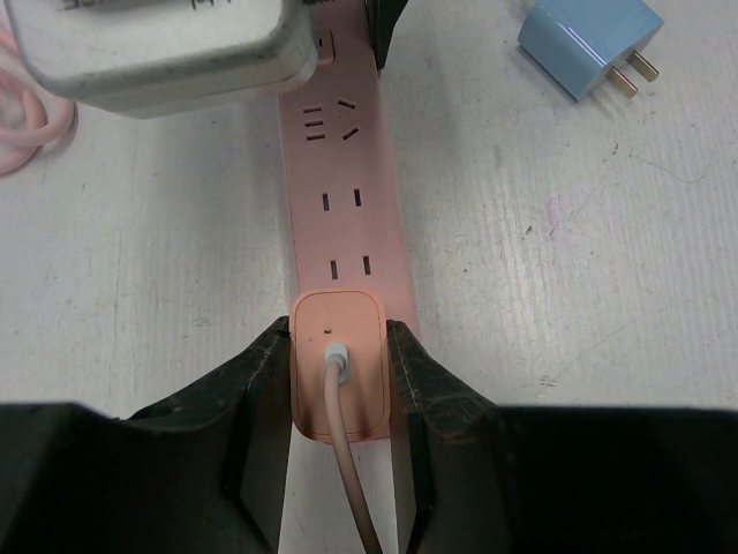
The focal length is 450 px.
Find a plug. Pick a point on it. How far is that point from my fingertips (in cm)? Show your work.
Where the fingertips would meet: at (344, 332), depth ≈ 14.9 cm
Plug: at (582, 40), depth ≈ 19.1 cm
Ahead = object depth - fingertip depth = 19.1 - 14.9 = 4.2 cm
Right of the fingertips ≈ 10.0 cm
Down from the fingertips ≈ -11.9 cm
Straight-line distance = √(ahead² + right² + down²) = √(4.2² + 10.0² + (-11.9)²) = 16.1 cm
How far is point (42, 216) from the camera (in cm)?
21.6
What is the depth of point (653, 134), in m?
0.207
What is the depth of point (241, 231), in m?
0.209
